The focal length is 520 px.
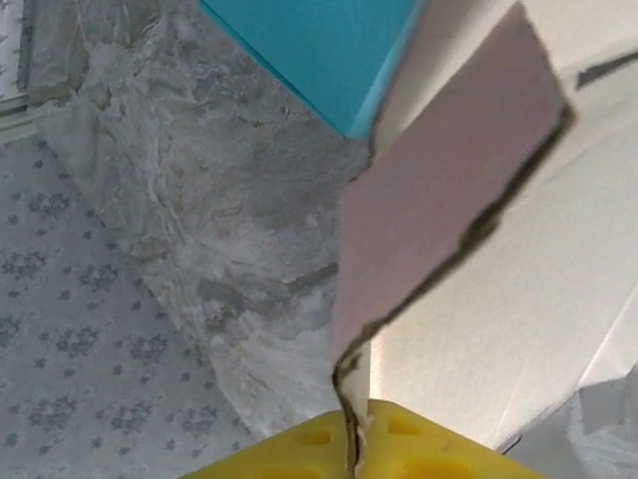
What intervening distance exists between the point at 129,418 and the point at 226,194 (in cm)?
36.1

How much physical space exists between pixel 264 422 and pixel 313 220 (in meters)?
0.341

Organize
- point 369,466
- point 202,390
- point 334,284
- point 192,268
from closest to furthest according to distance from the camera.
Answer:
point 369,466, point 334,284, point 192,268, point 202,390

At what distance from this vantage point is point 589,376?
25.9 cm

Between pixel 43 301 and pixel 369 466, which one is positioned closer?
pixel 369 466

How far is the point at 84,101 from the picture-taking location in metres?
0.557

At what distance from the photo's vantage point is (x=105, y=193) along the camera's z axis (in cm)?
63.2

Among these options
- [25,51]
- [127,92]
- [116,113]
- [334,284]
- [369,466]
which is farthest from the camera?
[25,51]

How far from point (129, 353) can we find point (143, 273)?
0.108 meters

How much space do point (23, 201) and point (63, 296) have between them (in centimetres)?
13.8

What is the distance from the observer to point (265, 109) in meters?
0.370

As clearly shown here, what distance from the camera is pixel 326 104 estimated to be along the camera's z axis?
284 mm

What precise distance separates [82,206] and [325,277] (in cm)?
45.7

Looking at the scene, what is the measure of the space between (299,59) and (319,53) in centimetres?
1.6

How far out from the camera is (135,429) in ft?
2.139

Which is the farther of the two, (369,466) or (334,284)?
(334,284)

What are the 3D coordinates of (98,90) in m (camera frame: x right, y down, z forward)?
(-0.218, -0.148, 0.525)

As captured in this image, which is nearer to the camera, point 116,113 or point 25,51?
point 116,113

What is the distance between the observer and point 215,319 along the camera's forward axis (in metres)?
0.585

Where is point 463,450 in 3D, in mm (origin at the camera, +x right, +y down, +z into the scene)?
(21, 30, 72)

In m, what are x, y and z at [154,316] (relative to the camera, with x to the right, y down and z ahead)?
(-0.221, 0.104, 0.713)

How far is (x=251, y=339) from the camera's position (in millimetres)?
550

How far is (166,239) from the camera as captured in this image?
1.894 ft
